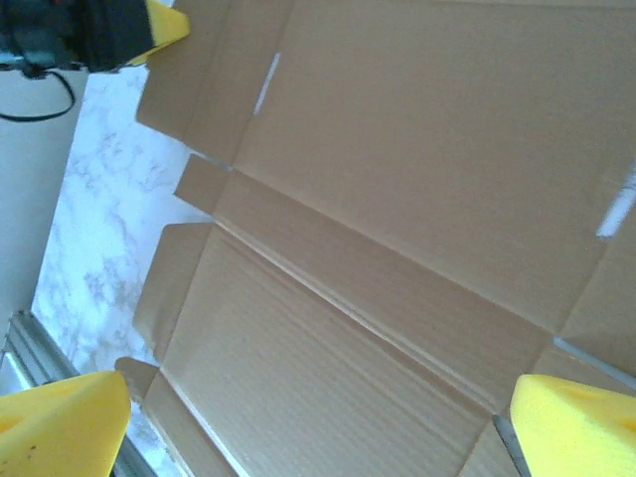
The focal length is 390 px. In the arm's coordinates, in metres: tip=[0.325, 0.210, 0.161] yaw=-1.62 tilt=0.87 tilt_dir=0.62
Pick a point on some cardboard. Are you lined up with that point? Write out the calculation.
Cardboard: pixel (397, 199)
Where the gripper would land, going straight down: (484, 355)
Gap right in the picture ≈ -0.045 m
Gap up in the picture ≈ 0.094 m
Picture right, in the arm's axes = (cos(yaw), sin(yaw)) = (cos(-1.62), sin(-1.62)) = (-0.049, -0.999)
Picture up, in the arm's axes = (-sin(yaw), cos(yaw)) = (0.999, -0.049)
Move = gap right × picture right + gap up × picture up = -0.045 × (-0.049, -0.999) + 0.094 × (0.999, -0.049) = (0.096, 0.040) m
New position = tip + move = (0.325, 0.210) + (0.096, 0.040) = (0.421, 0.250) m
Length of the move = √(0.096² + 0.040²) = 0.104 m
Lined up (within 0.02 m)? 0.104 ≥ 0.02, so no
